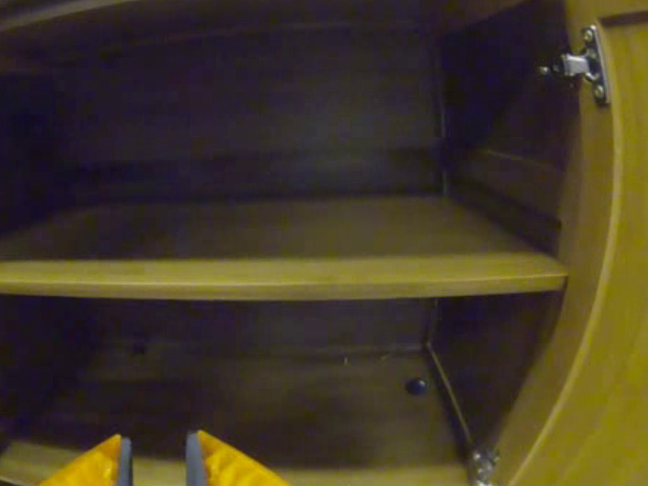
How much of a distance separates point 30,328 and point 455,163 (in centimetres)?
56.5

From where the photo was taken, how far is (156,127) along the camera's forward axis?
1.699ft

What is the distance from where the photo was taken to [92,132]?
51.0 centimetres

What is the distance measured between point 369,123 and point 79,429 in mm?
550

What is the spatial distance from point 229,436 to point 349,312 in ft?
0.876

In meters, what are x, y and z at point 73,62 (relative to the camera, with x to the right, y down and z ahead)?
(-0.295, -0.269, 0.476)

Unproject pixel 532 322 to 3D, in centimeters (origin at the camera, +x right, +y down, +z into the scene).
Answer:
(17.9, 6.8, 34.8)

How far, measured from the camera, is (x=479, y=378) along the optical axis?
464 millimetres

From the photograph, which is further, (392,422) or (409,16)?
(392,422)

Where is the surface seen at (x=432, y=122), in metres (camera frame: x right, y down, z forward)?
(0.144, -0.163, 0.546)

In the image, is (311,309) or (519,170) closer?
(519,170)

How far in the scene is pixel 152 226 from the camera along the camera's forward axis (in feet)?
1.405

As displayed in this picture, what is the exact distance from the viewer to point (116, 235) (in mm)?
400

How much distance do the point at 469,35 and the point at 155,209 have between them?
0.419m

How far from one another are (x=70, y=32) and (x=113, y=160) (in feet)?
0.787

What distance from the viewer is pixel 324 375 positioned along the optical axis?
25.08 inches

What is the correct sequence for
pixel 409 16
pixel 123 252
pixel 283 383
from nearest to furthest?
pixel 123 252
pixel 409 16
pixel 283 383

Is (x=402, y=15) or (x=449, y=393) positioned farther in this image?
(x=449, y=393)

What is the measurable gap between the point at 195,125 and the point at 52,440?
1.545ft

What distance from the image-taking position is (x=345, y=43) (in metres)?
0.512

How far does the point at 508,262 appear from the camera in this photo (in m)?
0.326

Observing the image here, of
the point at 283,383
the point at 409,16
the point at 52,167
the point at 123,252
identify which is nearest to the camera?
the point at 123,252

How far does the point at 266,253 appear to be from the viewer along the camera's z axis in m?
0.351
